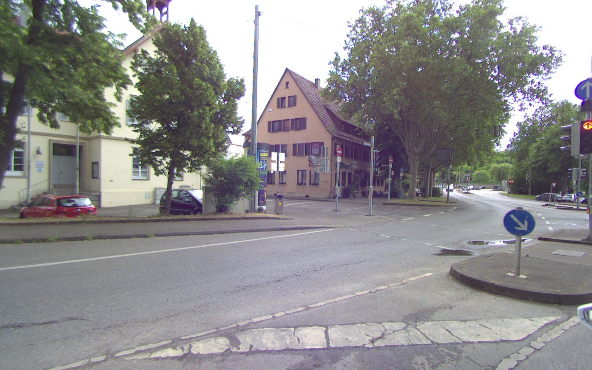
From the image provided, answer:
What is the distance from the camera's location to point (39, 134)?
19787 millimetres

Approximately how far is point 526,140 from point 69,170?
88162 millimetres

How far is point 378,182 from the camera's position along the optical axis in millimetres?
46060

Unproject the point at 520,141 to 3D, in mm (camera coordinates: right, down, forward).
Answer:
(58201, -11591, 79477)

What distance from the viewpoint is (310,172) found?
128ft

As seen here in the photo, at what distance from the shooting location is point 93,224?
344 inches

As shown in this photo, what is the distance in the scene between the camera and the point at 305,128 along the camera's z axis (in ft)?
111

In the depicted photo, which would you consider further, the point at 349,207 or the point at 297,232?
the point at 349,207

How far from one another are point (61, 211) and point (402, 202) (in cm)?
2304

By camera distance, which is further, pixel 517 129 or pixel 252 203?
pixel 517 129

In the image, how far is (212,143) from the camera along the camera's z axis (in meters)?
11.9

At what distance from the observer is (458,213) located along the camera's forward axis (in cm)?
1749

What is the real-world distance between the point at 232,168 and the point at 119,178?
539 inches

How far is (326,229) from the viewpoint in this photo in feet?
33.1

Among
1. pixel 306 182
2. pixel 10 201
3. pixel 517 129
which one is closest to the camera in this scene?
pixel 10 201

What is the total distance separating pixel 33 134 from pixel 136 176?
20.9 ft

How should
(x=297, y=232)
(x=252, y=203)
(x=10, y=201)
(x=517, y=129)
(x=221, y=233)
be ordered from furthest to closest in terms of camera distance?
(x=517, y=129)
(x=10, y=201)
(x=252, y=203)
(x=297, y=232)
(x=221, y=233)

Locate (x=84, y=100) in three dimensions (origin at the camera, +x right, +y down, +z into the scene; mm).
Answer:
(-8606, -3353, 12249)

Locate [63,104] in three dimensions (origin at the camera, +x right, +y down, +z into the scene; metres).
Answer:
(-9.37, -3.17, 12.13)

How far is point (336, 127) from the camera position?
35.5 meters

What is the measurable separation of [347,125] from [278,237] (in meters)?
31.5

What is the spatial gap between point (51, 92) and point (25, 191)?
37.1 ft

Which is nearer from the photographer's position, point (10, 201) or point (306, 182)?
point (10, 201)
